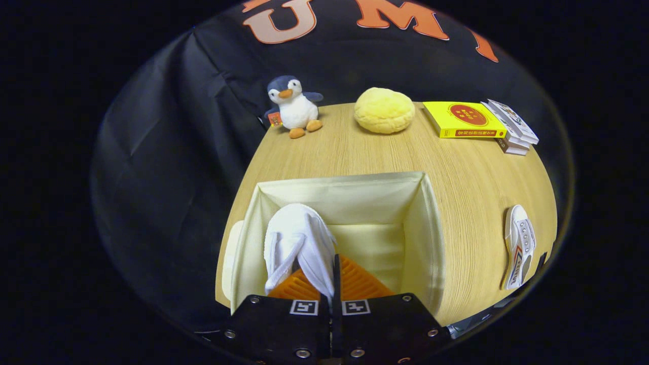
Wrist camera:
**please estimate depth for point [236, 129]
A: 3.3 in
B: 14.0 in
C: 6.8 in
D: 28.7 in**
D

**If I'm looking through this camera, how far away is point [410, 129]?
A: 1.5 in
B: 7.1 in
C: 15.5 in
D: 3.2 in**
C

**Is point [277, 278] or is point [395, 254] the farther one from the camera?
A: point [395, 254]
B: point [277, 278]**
A

